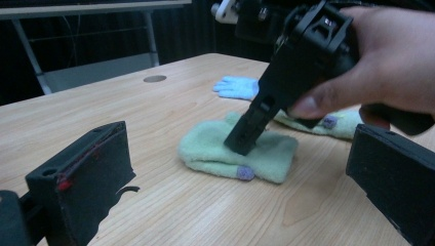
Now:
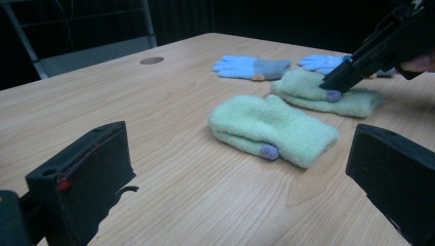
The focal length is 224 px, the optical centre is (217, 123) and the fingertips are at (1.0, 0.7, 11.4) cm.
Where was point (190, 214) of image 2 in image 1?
[190, 231]
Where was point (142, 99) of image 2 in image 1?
[144, 117]
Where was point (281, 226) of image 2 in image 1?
[277, 244]
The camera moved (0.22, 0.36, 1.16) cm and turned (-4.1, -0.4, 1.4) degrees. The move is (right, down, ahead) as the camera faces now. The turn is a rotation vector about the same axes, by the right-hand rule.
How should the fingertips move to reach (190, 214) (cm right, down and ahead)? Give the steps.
In image 1: (190, 231)
Lens distortion: small
Without the rotation = (190, 231) rotated by (4.1, 0.4, -1.4) degrees = (195, 212)
Parallax in x = 195 − 190 = 5 px, too small to triangulate
Depth by eye ≈ 15.7 cm
Right of the camera = (x − centre x) × depth ÷ focal length = (190 − 217) × 15.7 ÷ 224 = -1.9 cm
Down from the camera = (y − centre y) × depth ÷ focal length = (214 − 123) × 15.7 ÷ 224 = 6.4 cm
Offset = (right, down, depth) − fingertips = (-1.9, 6.4, 15.7) − (1.0, 0.7, 11.4) = (-2.9, 5.7, 4.3) cm
If I closed now, would that point be between the fingertips? no
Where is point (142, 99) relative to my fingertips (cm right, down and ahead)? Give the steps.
In image 1: (144, 117)
Lens distortion: small
Without the rotation = (144, 117) rotated by (4.1, 0.4, -1.4) degrees = (145, 103)
Parallax in y = 103 − 99 = 4 px, too small to triangulate
Depth by eye ≈ 31.6 cm
Right of the camera = (x − centre x) × depth ÷ focal length = (142 − 217) × 31.6 ÷ 224 = -10.6 cm
Down from the camera = (y − centre y) × depth ÷ focal length = (99 − 123) × 31.6 ÷ 224 = -3.4 cm
Offset = (right, down, depth) − fingertips = (-10.6, -3.4, 31.6) − (1.0, 0.7, 11.4) = (-11.6, -4.1, 20.2) cm
If I closed now, would that point be between the fingertips? no
